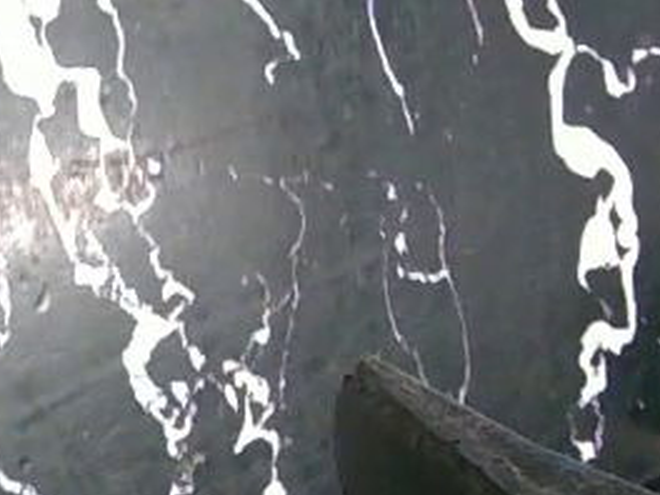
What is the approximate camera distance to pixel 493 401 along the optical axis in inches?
12.24

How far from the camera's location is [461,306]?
0.30m

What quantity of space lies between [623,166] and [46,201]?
17.2 cm

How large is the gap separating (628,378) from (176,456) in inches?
5.86

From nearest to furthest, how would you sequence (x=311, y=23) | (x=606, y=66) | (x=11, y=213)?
(x=11, y=213)
(x=311, y=23)
(x=606, y=66)

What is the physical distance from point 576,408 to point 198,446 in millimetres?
123

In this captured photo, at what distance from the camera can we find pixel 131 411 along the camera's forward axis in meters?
0.24

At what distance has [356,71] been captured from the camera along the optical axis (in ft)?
0.87

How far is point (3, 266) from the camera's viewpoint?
21.8cm

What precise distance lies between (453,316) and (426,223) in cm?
2.7

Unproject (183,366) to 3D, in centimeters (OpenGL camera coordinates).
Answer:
(-3.4, -2.7, -24.9)

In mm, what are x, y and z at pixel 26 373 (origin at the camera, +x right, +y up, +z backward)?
(-64, -27, -225)

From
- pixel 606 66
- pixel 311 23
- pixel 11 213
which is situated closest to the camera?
pixel 11 213

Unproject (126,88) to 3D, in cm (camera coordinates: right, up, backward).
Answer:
(-4.3, 3.4, -22.8)

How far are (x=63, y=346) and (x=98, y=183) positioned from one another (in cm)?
3.6

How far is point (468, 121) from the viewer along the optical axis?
28.9 centimetres

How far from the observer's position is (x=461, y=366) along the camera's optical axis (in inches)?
11.87

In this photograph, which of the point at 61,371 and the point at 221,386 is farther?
the point at 221,386

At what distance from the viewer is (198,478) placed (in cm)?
25.7

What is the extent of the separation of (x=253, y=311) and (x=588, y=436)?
4.91 inches

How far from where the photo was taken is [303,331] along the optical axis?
268mm

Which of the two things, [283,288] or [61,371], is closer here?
[61,371]
